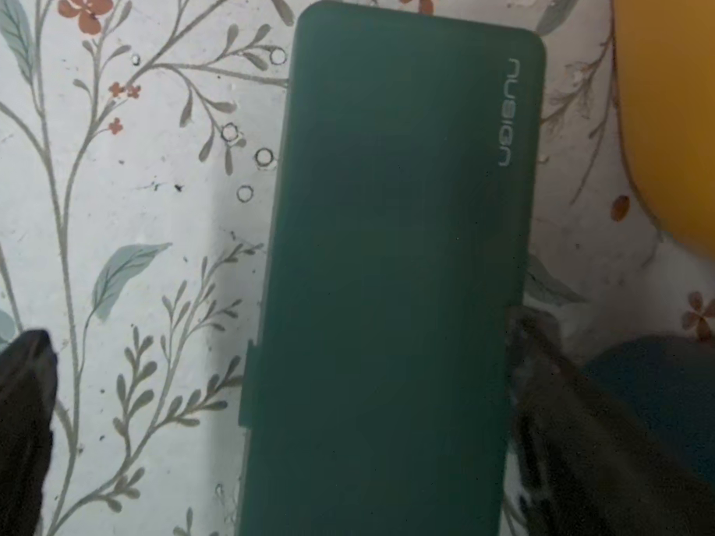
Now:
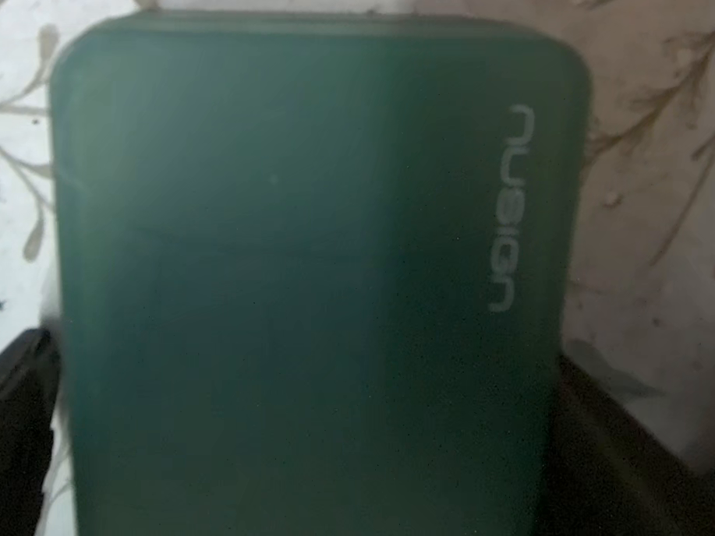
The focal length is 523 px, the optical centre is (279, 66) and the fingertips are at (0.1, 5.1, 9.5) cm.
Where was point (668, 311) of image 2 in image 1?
[584, 238]
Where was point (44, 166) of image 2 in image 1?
[219, 102]
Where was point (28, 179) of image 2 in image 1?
[209, 110]
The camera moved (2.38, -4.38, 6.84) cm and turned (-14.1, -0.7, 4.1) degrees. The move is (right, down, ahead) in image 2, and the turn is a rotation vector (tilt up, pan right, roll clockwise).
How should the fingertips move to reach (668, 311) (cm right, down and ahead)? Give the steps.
In image 1: (584, 238)
Lens distortion: small
With the camera's turn undone = (584, 238) rotated by (14.1, 0.7, -4.1) degrees = (586, 83)
Parallax in y = 83 − 311 = -228 px
Pixels from centre = 83 − 66 = 17 px
Depth = (focal length × move down − pixels from centre × move ahead) ÷ parallax = (523 × (-4.38) − 17 × 6.84) ÷ (-228) = (-2290.74 − 116.28) ÷ (-228) = -2407.02 ÷ (-228) = 10.6 cm
Right of the camera ≈ 7.9 cm
Down from the camera ≈ 4.7 cm
Offset = (right, down, depth) − fingertips = (7.9, 4.7, 10.6) − (0.1, 5.1, 9.5) = (7.8, -0.4, 1.1) cm
Would the fingertips close on that exact spot? no
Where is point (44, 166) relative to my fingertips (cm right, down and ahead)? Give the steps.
In image 1: (219, 102)
Lens distortion: small
With the camera's turn undone = (219, 102) rotated by (14.1, 0.7, -4.1) degrees = (223, -24)
Parallax in y = -24 − 166 = -190 px
Pixels from centre = -24 − 66 = -90 px
Depth = (focal length × move down − pixels from centre × move ahead) ÷ parallax = (523 × (-4.38) − (-90) × 6.84) ÷ (-190) = (-2290.74 − (-615.6)) ÷ (-190) = -1675.14 ÷ (-190) = 8.8 cm
Right of the camera = (x − centre x) × depth ÷ focal length = (44 − 279) × 8.8 ÷ 523 = -4.0 cm
Down from the camera = (y − centre y) × depth ÷ focal length = (166 − 66) × 8.8 ÷ 523 = 1.7 cm
Offset = (right, down, depth) − fingertips = (-4.0, 1.7, 8.8) − (0.1, 5.1, 9.5) = (-4.1, -3.4, -0.7) cm
Would the fingertips close on that exact spot? no
